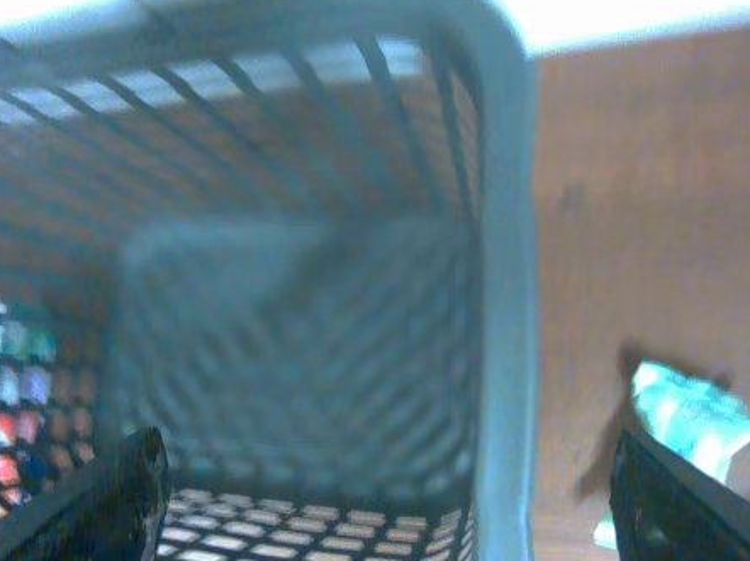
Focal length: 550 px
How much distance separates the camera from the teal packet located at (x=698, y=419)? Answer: Around 360 mm
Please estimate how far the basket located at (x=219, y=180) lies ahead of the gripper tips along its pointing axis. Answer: Around 334 mm
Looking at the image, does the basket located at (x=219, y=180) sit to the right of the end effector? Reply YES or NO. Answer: NO
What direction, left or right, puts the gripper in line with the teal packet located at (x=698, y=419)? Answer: Right
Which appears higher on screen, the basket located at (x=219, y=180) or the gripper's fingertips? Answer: The basket located at (x=219, y=180)
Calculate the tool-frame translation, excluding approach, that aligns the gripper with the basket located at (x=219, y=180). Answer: 136 mm left and 52 mm down
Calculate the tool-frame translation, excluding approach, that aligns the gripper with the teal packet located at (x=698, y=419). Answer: 199 mm right and 178 mm down
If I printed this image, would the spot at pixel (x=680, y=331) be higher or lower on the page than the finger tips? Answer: Higher
